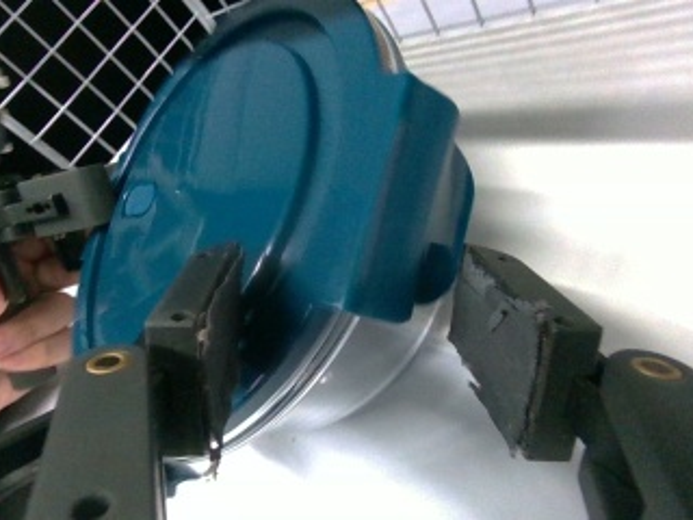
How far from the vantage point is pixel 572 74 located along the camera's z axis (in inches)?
7.23

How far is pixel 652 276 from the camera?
0.127 metres

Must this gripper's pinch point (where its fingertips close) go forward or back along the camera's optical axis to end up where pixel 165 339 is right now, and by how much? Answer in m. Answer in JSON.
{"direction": "back", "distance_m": 0.042}

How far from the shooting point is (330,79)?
0.129 m

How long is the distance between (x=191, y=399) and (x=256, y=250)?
40mm

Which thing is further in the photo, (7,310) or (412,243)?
(7,310)

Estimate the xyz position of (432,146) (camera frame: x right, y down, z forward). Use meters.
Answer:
(0.019, -0.026, 0.110)

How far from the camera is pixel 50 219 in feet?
0.601

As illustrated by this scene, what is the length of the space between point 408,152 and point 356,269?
0.029 metres

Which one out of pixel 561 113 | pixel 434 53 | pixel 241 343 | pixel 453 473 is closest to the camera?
pixel 241 343

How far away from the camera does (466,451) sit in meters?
0.138

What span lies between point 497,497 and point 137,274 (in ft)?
0.440

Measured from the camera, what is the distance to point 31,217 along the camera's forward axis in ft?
0.593

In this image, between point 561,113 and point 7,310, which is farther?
point 7,310

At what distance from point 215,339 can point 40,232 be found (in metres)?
0.152

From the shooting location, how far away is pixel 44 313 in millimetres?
233

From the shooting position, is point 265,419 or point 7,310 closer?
point 265,419

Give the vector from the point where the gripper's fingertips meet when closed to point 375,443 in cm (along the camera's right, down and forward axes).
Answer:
(1.1, 5.3, 4.1)

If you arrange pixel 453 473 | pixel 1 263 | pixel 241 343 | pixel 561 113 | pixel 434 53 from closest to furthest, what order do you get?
1. pixel 241 343
2. pixel 453 473
3. pixel 561 113
4. pixel 1 263
5. pixel 434 53

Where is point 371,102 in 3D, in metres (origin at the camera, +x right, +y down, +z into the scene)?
(0.006, -0.038, 0.114)

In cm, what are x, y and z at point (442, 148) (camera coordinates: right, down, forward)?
(2.2, -2.6, 11.3)

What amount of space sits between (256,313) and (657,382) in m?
0.068

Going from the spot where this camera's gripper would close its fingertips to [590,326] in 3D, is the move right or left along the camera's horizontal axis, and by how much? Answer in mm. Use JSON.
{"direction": "right", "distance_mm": 37}

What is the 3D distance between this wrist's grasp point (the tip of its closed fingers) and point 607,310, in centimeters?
7.1

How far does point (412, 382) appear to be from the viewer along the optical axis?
0.160 meters

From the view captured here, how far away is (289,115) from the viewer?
0.133 m
